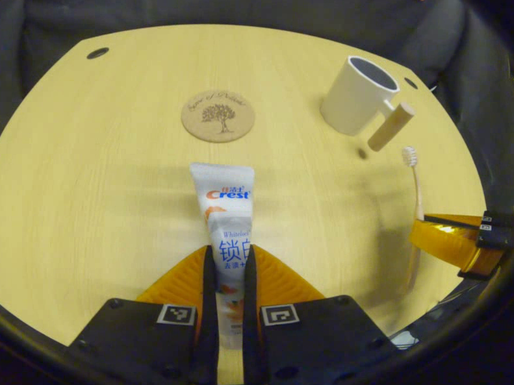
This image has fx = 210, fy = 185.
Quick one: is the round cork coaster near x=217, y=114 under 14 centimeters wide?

Yes

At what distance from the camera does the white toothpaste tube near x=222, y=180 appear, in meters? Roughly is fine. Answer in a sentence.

The distance between the lens and the white toothpaste tube near x=222, y=180 is 0.13 meters.

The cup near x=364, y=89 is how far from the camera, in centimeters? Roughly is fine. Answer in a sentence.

Seen from the camera, the cup near x=364, y=89 lies at a depth of 20 centimeters.

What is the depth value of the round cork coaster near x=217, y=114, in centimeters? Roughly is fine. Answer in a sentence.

The range from the camera to the round cork coaster near x=217, y=114 is 26 centimeters.

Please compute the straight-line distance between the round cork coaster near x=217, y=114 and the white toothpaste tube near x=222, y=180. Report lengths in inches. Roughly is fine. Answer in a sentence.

The real-world distance between the round cork coaster near x=217, y=114 and the white toothpaste tube near x=222, y=180 is approximately 6 inches.

